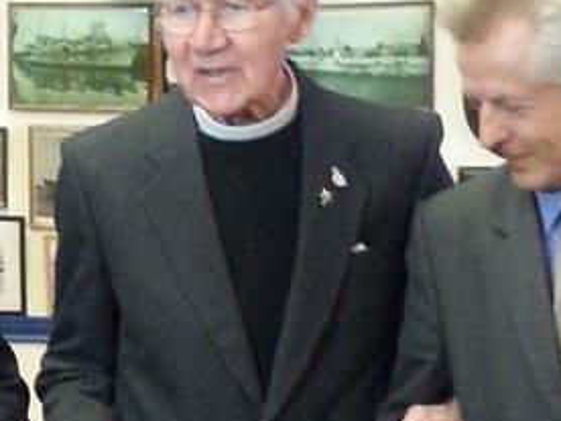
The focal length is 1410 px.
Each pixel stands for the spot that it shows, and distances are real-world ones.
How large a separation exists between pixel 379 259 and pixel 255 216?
0.17m

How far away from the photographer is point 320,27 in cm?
303

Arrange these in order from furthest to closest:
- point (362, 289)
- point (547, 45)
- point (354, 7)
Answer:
point (354, 7) → point (362, 289) → point (547, 45)

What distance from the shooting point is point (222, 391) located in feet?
6.03

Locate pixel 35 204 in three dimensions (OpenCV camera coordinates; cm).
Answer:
(-56, -1, 321)

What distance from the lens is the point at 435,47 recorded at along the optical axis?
3003 millimetres

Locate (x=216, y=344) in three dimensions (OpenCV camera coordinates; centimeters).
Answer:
(-8, 17, 182)

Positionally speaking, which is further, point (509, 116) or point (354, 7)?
point (354, 7)

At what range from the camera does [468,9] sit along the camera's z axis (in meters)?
1.61

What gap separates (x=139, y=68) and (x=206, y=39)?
138 cm

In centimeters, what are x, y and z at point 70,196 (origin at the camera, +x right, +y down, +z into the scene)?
(-29, -2, 192)

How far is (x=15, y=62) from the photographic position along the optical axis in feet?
10.4

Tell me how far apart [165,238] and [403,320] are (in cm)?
33

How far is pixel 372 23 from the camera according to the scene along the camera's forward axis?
9.85ft

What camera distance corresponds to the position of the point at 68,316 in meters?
1.92

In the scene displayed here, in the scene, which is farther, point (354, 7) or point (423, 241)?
point (354, 7)

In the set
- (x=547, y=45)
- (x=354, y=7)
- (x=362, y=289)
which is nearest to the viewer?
(x=547, y=45)

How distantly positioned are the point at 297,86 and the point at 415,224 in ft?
0.86

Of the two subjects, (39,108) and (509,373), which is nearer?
(509,373)

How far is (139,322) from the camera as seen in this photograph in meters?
1.87

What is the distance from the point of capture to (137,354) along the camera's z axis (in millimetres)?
1892

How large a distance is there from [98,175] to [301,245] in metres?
0.30

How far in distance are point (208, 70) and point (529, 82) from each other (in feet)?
1.41
